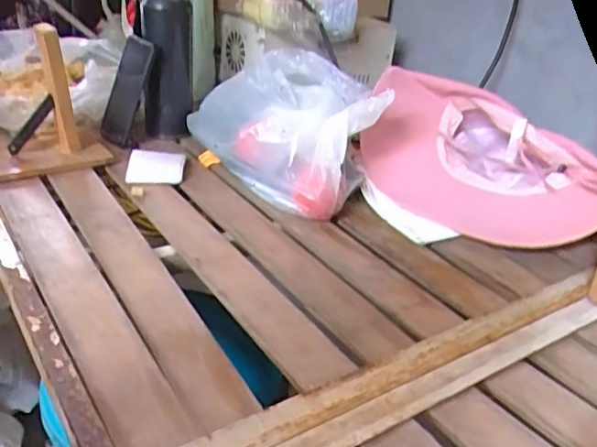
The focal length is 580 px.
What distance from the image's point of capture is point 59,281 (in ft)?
1.879

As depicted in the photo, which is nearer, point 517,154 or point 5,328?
point 5,328

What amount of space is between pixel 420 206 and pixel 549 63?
438 millimetres

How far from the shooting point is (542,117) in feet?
3.707

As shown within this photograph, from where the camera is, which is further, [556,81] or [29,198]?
[556,81]

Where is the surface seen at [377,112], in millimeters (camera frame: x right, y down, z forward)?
(108, -152, 789)

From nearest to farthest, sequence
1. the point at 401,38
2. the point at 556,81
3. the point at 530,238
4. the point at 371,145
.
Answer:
1. the point at 530,238
2. the point at 371,145
3. the point at 556,81
4. the point at 401,38

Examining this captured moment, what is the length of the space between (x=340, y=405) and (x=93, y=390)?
0.204 metres

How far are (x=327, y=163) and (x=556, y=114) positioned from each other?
0.596 meters

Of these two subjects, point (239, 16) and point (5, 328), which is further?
point (239, 16)

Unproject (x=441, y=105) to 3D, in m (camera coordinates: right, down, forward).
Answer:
(0.241, -0.198, 0.973)

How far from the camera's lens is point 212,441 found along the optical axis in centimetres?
43.8

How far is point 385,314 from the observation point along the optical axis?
2.035 feet

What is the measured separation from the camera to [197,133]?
3.239 ft

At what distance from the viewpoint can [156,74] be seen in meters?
1.105

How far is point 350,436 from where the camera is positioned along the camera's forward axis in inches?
17.87

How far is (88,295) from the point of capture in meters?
0.566

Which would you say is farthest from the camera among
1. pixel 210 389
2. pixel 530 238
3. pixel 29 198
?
pixel 530 238

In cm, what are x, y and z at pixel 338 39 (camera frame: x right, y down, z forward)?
(8.1, -37.3, 117.4)

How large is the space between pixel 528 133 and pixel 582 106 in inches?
11.42

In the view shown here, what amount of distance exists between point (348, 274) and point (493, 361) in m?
0.204

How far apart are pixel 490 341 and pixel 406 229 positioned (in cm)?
22.2

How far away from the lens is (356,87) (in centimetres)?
86.9
